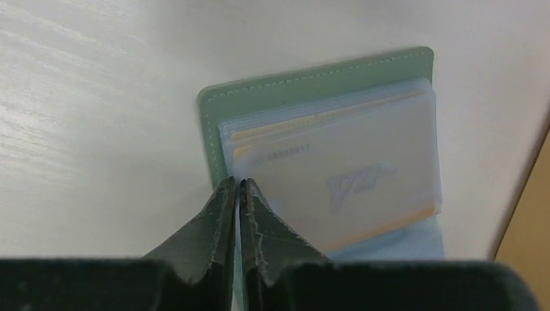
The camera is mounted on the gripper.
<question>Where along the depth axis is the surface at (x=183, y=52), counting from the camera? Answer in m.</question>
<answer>roughly 0.147 m</answer>
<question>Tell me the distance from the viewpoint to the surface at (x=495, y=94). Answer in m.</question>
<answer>roughly 0.204 m</answer>
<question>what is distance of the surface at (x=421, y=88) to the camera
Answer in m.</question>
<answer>roughly 0.182 m</answer>
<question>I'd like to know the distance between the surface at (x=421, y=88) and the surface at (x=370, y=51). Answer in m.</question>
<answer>roughly 0.028 m</answer>
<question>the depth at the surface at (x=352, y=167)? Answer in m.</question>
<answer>roughly 0.174 m</answer>
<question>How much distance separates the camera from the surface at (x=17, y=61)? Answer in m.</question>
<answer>roughly 0.128 m</answer>
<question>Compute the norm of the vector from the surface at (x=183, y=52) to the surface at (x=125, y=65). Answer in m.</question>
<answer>roughly 0.021 m</answer>
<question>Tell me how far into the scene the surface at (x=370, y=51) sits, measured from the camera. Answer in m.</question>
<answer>roughly 0.175 m</answer>
